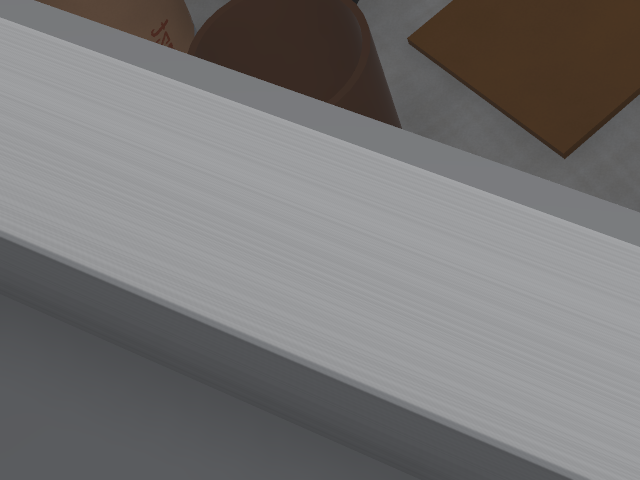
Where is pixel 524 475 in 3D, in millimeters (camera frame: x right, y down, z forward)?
(69, 79, 695)

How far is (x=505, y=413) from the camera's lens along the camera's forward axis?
0.662 m

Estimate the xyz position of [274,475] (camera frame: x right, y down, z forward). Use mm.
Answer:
(-17, 87, 769)

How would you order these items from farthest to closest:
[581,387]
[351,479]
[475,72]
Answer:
[475,72] → [351,479] → [581,387]

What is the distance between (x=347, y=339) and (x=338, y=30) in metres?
0.149

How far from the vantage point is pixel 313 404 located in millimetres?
751

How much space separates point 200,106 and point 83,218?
5.40 inches

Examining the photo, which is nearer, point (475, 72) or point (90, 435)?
point (90, 435)

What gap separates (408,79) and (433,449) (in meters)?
0.201

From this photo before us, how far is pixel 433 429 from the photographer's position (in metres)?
0.707

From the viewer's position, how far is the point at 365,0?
2.944 ft

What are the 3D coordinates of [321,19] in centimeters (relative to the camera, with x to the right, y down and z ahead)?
(0.1, -8.3, 78.1)

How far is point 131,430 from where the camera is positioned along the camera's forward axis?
795 mm

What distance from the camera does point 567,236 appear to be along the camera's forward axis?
54.4 centimetres

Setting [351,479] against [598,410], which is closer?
[598,410]

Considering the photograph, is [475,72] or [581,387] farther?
[475,72]

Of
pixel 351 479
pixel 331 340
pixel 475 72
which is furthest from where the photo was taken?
pixel 475 72

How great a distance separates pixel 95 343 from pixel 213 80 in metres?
0.252

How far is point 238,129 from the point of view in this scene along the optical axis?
60.1 cm

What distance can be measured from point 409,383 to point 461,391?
24 millimetres

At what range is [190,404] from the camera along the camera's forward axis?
79.5 cm

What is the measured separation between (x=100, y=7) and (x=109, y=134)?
0.154 meters

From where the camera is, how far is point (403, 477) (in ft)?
2.479
